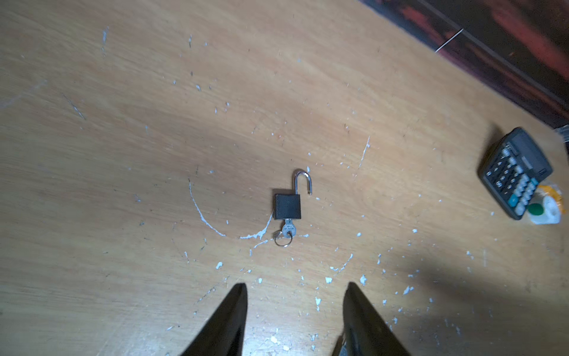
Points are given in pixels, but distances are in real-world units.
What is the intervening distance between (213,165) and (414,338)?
32.9 cm

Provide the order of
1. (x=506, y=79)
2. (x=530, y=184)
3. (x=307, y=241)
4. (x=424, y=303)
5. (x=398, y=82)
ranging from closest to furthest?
1. (x=307, y=241)
2. (x=424, y=303)
3. (x=398, y=82)
4. (x=530, y=184)
5. (x=506, y=79)

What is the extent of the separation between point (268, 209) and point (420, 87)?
0.380m

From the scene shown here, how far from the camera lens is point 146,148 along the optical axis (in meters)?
0.208

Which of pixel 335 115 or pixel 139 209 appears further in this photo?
pixel 335 115

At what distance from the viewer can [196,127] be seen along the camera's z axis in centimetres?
23.1

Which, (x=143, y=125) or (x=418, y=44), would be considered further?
(x=418, y=44)

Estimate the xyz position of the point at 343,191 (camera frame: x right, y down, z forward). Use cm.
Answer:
(6.9, 1.4, 27.9)

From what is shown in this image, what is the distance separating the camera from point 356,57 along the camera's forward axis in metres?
0.352

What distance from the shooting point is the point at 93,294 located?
17.0 cm

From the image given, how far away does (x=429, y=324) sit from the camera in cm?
27.7

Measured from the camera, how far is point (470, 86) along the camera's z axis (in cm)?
46.4

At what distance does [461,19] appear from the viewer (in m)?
0.408

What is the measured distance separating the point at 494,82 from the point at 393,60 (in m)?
0.341

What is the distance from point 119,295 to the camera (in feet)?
0.575

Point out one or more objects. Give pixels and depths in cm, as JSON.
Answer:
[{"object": "black calculator", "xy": [517, 172], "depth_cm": 40.1}]

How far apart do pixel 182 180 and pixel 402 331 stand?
0.322 m

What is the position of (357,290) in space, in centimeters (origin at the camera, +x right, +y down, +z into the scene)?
(2.7, 4.3, 8.4)
